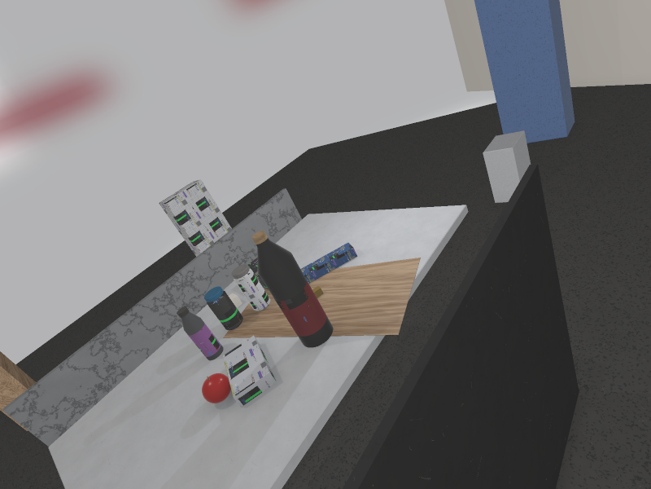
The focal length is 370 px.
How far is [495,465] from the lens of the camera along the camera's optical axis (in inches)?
31.61

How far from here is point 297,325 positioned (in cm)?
87.4

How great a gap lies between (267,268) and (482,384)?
1.653 feet

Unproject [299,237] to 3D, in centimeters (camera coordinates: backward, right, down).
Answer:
(-151.4, -10.9, -2.8)

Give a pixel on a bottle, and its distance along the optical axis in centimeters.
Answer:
(291, 292), 82.9 centimeters

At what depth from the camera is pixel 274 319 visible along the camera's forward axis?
42.47 inches

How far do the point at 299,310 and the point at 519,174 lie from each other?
2229 mm

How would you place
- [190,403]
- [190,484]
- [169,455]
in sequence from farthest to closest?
[190,403] > [169,455] > [190,484]

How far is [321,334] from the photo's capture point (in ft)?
2.93

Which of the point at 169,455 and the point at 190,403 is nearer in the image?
the point at 169,455

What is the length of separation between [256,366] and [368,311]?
30.2 cm

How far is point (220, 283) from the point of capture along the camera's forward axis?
1474 millimetres

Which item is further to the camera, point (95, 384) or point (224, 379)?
point (95, 384)

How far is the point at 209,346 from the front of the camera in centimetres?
102.6

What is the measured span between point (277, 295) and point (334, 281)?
311 mm

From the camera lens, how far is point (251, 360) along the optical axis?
90.6 centimetres

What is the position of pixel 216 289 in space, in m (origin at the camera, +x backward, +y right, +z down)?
(-1.102, -0.328, 0.135)

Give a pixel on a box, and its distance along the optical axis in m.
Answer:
(329, 262), 1.162 m

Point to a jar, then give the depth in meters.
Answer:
[251,287], 1.110 meters

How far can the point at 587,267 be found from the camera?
72.70 inches
